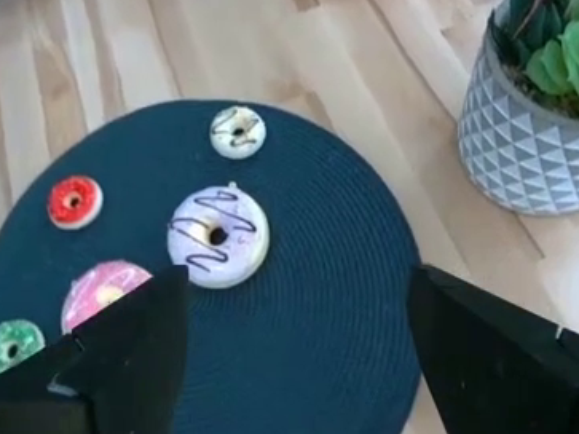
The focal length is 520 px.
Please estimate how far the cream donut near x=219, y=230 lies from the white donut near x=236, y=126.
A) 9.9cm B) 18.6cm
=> A
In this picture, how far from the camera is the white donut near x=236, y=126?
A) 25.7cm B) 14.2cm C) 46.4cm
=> C
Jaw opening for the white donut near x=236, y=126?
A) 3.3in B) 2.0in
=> B
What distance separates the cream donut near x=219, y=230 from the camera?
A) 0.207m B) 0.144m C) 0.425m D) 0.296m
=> C
